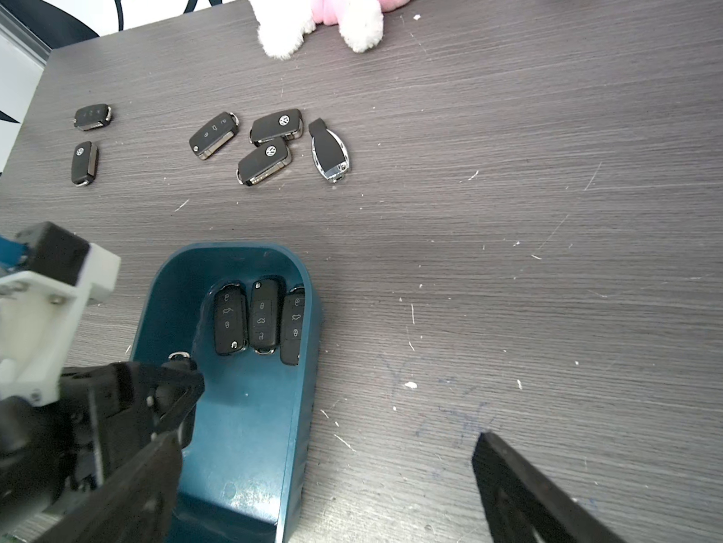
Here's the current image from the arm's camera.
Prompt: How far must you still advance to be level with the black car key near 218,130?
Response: About 36.0 centimeters

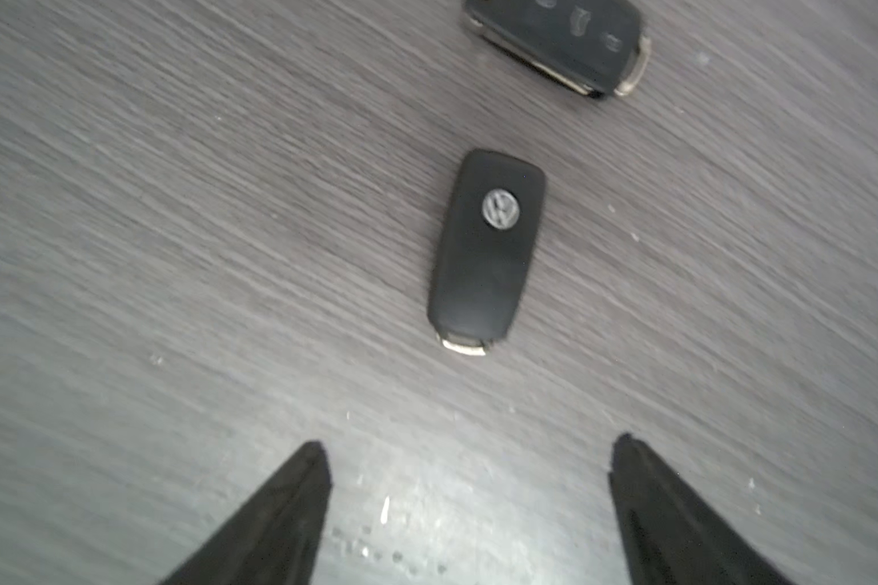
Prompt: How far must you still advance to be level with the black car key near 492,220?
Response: About 5.7 centimeters

